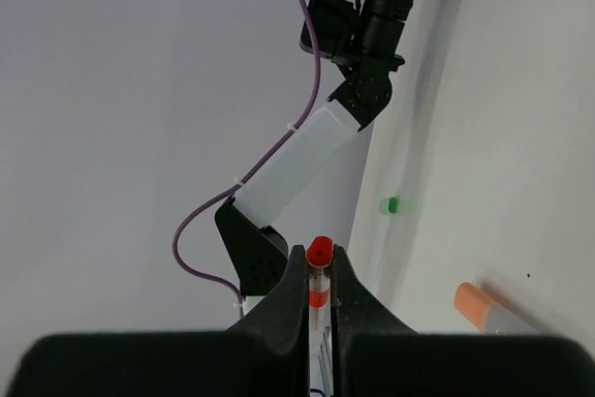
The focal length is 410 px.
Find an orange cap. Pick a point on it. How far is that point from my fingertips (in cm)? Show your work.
Where the fingertips would meet: at (323, 253), depth ≈ 14.9 cm
Orange cap: at (473, 303), depth ≈ 28.4 cm
Forward = object depth - fingertip depth = 28.4 - 14.9 = 13.5 cm
Right of the fingertips ≈ 10.4 cm
Down from the fingertips ≈ 5.5 cm
Distance = √(forward² + right² + down²) = √(13.5² + 10.4² + 5.5²) = 17.9 cm
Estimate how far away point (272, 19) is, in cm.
76.5
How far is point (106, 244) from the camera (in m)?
0.804
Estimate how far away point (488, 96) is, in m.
0.351
